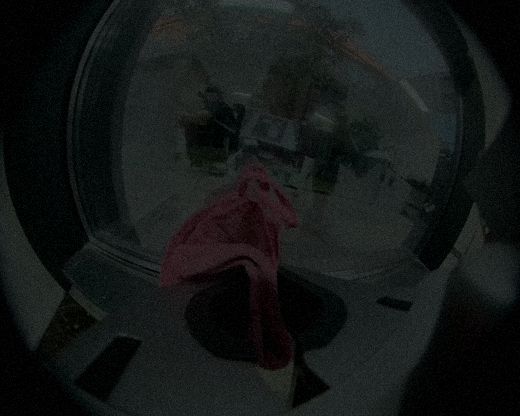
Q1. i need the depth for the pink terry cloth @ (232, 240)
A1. about 9.6 cm

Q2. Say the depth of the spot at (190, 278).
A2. about 7.0 cm

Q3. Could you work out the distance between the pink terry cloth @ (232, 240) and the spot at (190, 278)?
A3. about 4.1 cm

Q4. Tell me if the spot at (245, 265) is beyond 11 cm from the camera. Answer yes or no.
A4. no

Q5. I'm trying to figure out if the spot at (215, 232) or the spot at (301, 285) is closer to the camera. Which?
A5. the spot at (301, 285)

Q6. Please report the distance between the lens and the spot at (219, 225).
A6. about 9.6 cm

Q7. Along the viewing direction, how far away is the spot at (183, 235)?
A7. about 9.2 cm

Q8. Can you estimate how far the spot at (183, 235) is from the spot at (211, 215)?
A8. about 2.9 cm

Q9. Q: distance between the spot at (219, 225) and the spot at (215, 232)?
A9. about 0.7 cm

